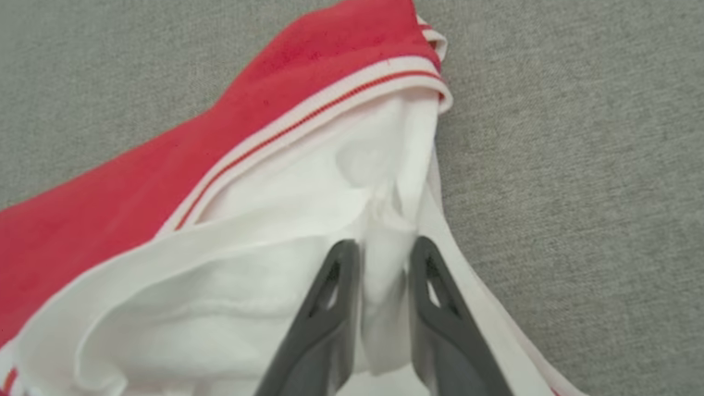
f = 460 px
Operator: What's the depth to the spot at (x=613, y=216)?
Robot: Approximately 138 mm.
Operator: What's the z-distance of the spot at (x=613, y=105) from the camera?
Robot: Depth: 150 mm.
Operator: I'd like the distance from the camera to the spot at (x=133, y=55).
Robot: Estimated at 222 mm.
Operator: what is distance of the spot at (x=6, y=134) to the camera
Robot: The depth is 231 mm.
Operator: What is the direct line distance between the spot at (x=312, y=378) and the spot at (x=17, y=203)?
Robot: About 208 mm apart.
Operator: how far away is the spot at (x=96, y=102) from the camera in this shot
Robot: Roughly 218 mm from the viewpoint.
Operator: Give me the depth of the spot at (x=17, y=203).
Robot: 211 mm or so.
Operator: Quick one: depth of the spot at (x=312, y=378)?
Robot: About 67 mm.
